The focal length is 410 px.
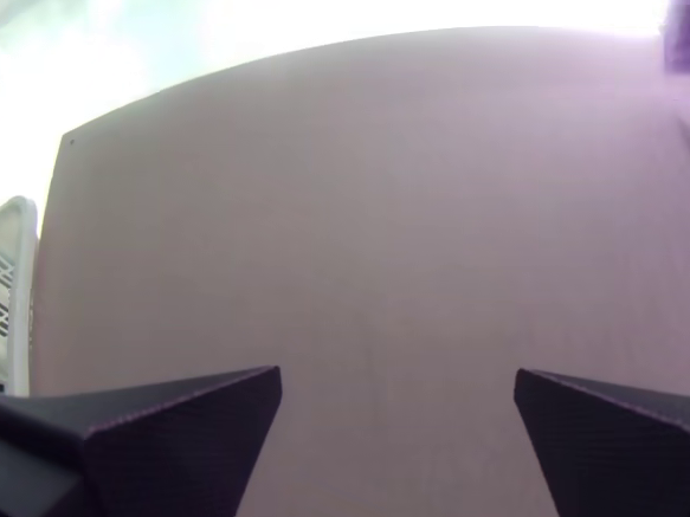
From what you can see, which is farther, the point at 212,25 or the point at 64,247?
the point at 212,25

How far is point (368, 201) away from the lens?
0.322 meters

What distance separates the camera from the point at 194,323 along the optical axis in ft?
0.937

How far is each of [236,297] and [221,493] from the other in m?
0.224

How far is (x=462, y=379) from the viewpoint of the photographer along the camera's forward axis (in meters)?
0.253

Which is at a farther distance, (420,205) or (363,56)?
(363,56)

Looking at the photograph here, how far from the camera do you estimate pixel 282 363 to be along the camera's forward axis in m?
0.267

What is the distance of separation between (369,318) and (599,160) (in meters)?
0.272

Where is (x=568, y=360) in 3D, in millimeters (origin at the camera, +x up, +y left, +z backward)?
(-72, -156, -251)

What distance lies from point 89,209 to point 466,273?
1.162 feet

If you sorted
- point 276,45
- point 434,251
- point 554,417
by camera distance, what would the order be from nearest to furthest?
1. point 554,417
2. point 434,251
3. point 276,45

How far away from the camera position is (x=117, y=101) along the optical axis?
0.430 metres

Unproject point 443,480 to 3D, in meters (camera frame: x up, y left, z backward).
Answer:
(-0.139, -0.058, -0.223)

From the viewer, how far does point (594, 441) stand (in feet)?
0.208

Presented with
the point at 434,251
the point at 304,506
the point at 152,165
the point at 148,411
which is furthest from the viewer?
the point at 152,165

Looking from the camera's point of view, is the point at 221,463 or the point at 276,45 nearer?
the point at 221,463

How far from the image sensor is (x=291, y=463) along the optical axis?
236mm

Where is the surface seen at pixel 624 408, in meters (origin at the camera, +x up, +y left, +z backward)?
(-0.026, -0.048, -0.056)

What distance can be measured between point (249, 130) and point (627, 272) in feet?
1.187

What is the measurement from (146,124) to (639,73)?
0.617 metres

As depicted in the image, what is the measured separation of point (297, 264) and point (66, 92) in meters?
0.500

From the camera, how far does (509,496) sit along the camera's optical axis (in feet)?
0.699

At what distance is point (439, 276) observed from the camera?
0.288 metres
